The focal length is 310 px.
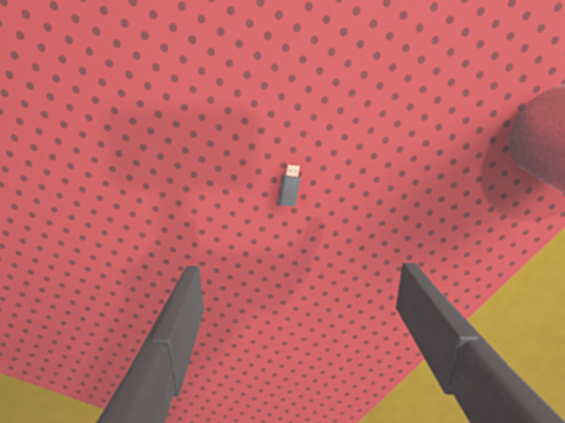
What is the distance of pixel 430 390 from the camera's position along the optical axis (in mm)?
1584

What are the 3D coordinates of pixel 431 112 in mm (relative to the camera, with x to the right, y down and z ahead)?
(92, -62, 193)

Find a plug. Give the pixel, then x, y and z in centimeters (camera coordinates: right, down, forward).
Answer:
[289, 187], at (0.4, -1.6, 19.8)

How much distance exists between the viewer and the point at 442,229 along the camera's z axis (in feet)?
0.75

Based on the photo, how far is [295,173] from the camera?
0.20 metres

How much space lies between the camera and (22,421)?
1525mm

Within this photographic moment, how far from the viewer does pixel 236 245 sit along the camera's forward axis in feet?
0.73

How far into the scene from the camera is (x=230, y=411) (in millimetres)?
294

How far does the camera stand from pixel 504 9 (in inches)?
6.78

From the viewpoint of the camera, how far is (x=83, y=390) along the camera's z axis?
273mm

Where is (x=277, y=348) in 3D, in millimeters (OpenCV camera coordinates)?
(-5, 116, 265)
